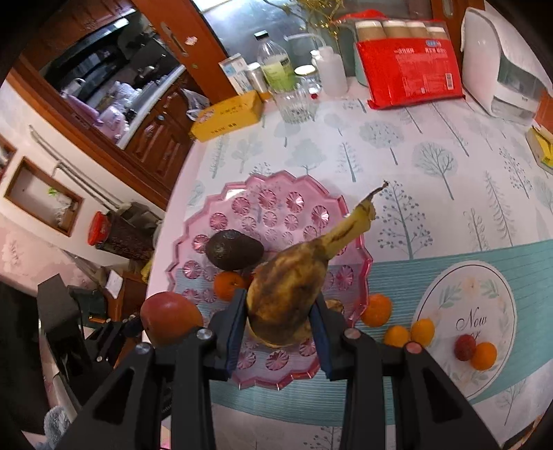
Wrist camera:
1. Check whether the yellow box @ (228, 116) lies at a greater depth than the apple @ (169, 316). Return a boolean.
true
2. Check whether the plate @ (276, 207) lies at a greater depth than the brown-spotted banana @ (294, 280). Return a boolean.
true
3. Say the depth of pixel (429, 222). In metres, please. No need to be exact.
~0.25 metres
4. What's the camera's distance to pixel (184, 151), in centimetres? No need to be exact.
~140 centimetres
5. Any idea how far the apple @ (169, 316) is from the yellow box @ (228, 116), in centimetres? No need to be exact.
~46 centimetres
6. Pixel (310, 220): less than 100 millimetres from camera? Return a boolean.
false
